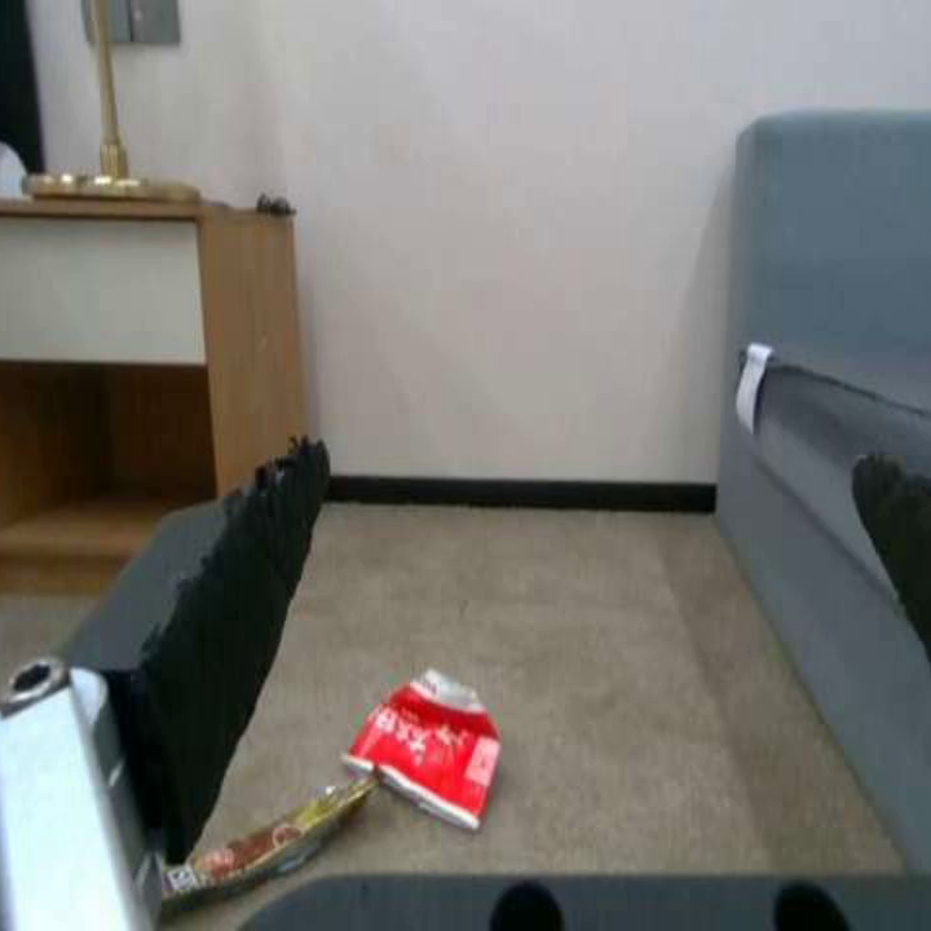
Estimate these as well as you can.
real length of the red-and-white packet at <424, 749>, in inches?
5.9in
Looking at this photo, what's the depth of the dark snack wrapper at <263, 841>, in inches?
21.6in
